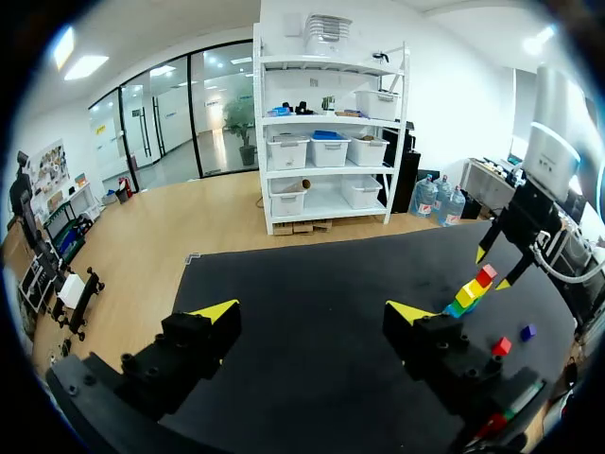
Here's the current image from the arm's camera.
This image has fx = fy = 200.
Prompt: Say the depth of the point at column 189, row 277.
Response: approximately 384 mm

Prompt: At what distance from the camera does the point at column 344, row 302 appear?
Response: approximately 358 mm

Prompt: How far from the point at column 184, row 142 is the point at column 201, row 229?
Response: approximately 1957 mm

